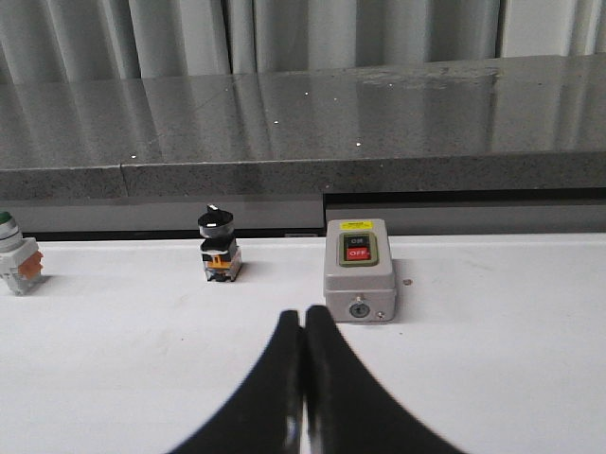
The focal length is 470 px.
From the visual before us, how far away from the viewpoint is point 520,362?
341 millimetres

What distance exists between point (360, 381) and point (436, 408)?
0.265 meters

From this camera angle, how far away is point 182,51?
3.614ft

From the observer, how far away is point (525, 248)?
481 mm

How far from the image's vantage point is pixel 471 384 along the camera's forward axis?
327mm

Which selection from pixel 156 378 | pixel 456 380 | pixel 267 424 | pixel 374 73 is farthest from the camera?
pixel 374 73

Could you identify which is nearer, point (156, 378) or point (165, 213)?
point (156, 378)

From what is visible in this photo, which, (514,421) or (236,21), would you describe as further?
(236,21)

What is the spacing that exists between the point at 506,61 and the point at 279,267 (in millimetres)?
750

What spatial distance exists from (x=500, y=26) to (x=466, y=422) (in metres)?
0.936

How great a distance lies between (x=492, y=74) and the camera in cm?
84.3

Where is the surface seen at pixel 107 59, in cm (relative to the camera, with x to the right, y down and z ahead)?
(-46.4, -37.8, 113.3)

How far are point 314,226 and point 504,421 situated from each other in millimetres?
295

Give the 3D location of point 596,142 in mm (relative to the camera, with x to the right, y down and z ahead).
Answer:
(296, -74, 470)

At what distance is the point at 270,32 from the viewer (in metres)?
1.040

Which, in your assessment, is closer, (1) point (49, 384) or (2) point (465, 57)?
(1) point (49, 384)

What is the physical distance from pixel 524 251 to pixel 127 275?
40.9 cm

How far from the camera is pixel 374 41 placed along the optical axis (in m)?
1.078

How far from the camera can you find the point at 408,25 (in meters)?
1.043

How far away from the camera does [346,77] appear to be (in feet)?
3.061

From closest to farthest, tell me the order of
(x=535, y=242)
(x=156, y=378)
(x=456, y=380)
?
(x=456, y=380) < (x=156, y=378) < (x=535, y=242)

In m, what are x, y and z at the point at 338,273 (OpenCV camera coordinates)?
(0.031, 0.047, 0.377)

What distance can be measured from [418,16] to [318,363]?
1.067 m
